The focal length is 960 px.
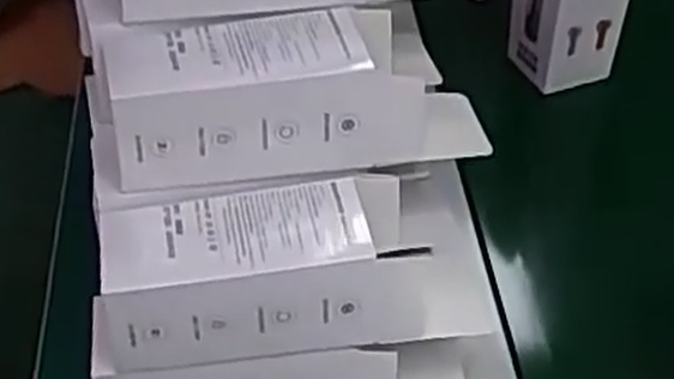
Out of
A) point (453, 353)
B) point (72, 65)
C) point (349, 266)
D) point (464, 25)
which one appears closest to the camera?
point (349, 266)

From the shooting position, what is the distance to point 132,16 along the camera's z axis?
2.018ft

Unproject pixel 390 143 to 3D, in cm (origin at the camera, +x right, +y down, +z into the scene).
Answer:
(3.4, -2.9, 61.4)

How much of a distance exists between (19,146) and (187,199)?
5.231ft

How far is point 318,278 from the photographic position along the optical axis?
1.856ft

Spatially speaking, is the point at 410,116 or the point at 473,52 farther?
the point at 473,52

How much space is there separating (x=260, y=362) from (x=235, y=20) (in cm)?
21.9

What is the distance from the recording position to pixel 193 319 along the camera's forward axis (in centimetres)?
56.4

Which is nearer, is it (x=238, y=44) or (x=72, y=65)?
(x=238, y=44)

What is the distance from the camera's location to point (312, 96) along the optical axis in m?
0.587

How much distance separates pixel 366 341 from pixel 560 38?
0.388m

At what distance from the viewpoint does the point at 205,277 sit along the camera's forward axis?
1.805 feet

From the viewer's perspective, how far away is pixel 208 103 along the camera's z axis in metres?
0.569

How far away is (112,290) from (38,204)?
5.188 feet

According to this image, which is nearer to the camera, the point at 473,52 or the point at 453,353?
the point at 453,353

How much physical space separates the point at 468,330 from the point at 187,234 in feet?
0.624

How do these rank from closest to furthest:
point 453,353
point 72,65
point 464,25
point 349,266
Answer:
1. point 349,266
2. point 453,353
3. point 464,25
4. point 72,65

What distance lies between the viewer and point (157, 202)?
596 mm

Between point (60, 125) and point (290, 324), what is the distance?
1621 mm

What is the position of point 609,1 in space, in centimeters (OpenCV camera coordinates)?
(23.7, -16.3, 83.9)

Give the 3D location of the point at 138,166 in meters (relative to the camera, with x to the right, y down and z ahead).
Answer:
(-0.122, -0.014, 0.586)

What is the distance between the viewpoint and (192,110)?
57.0cm

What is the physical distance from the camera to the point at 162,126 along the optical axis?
0.571 meters
